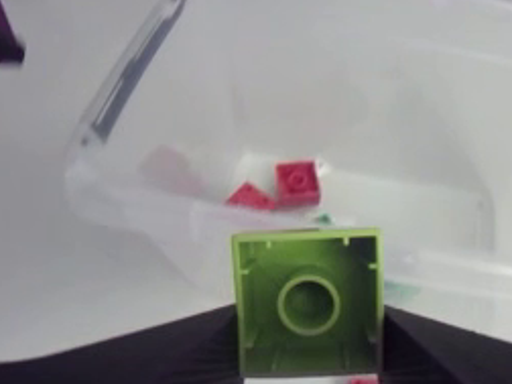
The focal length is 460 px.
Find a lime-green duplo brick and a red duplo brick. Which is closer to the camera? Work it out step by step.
Lime-green duplo brick: at (309, 309), depth ≈ 10.4 cm
Red duplo brick: at (297, 173), depth ≈ 36.3 cm
Compare the depths: 10.4 < 36.3
Closer: lime-green duplo brick
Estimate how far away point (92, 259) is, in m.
0.341
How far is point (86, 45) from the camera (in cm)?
48.1
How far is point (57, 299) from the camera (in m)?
0.321
